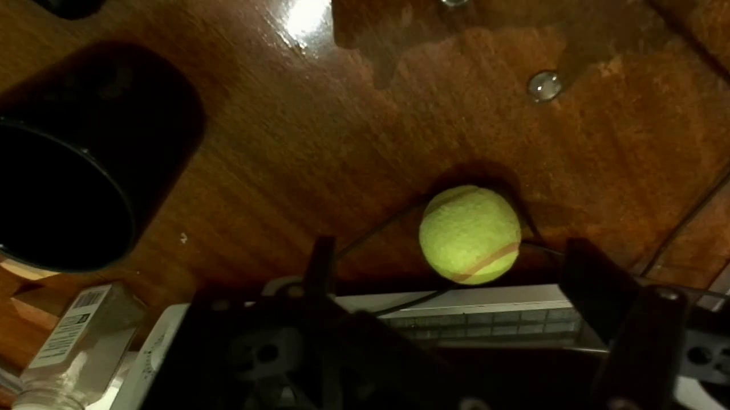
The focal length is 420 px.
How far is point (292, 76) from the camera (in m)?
0.240
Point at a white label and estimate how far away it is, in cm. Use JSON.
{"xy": [74, 324], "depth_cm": 31.5}
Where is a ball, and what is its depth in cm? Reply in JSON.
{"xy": [471, 234], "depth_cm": 24.5}
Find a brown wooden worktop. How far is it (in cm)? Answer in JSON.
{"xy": [342, 142], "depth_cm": 26.7}
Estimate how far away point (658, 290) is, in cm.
11.7
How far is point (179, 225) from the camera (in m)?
0.311
